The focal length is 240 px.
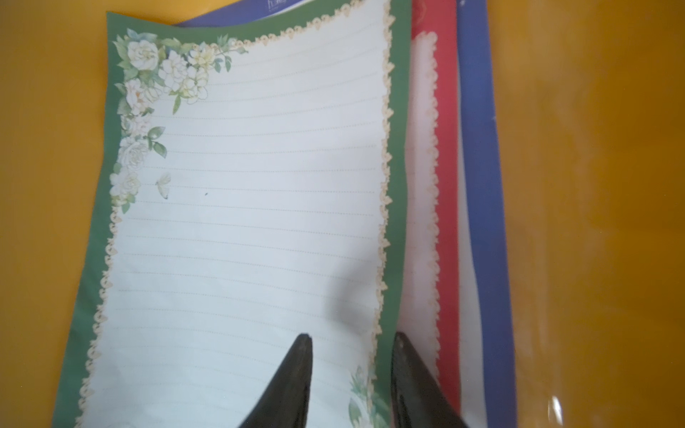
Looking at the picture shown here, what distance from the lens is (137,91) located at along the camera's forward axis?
141 mm

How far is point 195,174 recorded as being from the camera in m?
0.133

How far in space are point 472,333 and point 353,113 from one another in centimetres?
9.4

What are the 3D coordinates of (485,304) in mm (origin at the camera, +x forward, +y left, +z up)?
(86, -51, -31)

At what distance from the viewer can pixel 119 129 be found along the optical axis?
0.468 feet

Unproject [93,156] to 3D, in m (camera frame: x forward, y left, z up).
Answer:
(0.139, 0.146, 0.031)

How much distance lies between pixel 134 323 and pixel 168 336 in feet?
0.077

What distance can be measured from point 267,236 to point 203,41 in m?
0.109

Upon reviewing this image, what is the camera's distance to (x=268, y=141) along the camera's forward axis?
12.2cm

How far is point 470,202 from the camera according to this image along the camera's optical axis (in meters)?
0.088

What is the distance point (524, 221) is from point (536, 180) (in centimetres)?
1.4

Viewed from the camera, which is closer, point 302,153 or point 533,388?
point 533,388

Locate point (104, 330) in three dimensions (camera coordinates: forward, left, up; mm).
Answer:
(138, 138, -64)

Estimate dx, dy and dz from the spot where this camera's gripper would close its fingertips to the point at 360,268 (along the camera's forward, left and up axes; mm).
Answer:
(7, -6, 28)

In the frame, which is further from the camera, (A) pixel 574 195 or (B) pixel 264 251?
(B) pixel 264 251

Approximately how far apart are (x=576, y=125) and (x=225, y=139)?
149mm

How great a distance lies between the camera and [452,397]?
0.089 m

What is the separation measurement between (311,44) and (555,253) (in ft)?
0.418

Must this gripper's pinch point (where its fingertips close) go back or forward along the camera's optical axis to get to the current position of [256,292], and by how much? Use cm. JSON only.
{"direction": "forward", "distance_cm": 2.5}

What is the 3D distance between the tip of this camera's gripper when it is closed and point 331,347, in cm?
1.5

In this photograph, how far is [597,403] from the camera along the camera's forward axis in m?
0.074

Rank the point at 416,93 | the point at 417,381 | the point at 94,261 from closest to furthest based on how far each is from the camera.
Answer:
the point at 417,381, the point at 416,93, the point at 94,261

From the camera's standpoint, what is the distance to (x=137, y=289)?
5.42 inches

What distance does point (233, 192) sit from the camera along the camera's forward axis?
0.127 m

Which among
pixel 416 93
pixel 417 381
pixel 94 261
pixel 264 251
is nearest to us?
pixel 417 381

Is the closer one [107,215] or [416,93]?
[416,93]

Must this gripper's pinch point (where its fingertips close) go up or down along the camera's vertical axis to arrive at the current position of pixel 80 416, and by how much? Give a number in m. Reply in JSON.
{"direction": "down", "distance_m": 0.053}
